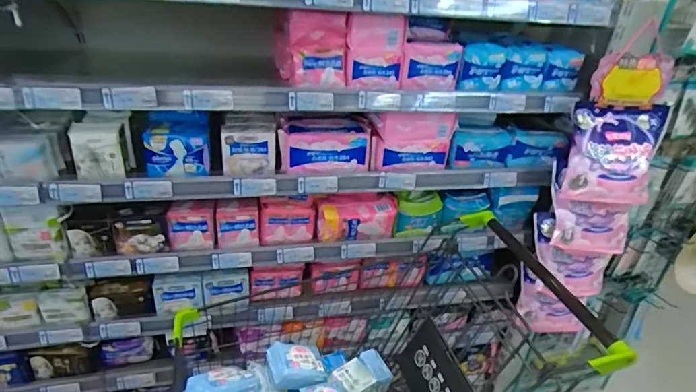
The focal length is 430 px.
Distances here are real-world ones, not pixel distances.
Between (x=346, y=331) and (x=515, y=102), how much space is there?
0.779 metres

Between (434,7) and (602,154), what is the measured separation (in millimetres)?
525

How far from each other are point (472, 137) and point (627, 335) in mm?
1000

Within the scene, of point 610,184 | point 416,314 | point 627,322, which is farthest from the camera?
point 627,322

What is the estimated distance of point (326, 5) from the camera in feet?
2.836

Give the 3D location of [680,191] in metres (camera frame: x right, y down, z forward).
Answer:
(0.956, -0.013, 1.236)

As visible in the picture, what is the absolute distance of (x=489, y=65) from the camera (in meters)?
0.987

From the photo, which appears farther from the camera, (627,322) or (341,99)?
(627,322)

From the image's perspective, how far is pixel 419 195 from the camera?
1.163 metres

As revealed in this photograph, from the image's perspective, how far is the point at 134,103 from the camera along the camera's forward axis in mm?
837

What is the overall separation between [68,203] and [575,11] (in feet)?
3.880

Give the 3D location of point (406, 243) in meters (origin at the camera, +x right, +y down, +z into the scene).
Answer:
(0.157, 0.128, 1.158)

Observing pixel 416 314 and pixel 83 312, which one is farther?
pixel 416 314

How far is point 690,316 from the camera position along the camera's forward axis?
2.085 m

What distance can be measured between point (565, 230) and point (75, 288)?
124.6cm

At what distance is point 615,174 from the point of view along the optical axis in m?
1.018

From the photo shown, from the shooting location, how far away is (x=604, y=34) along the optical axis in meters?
1.050

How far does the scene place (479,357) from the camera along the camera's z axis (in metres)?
1.521

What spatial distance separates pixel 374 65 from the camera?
3.030ft

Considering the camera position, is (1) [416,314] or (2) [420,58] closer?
(2) [420,58]

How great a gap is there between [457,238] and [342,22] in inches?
25.59

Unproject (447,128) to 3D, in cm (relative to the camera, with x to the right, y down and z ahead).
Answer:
(23.8, -16.1, 103.4)

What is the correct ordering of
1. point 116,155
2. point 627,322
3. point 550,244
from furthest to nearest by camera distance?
point 627,322
point 550,244
point 116,155
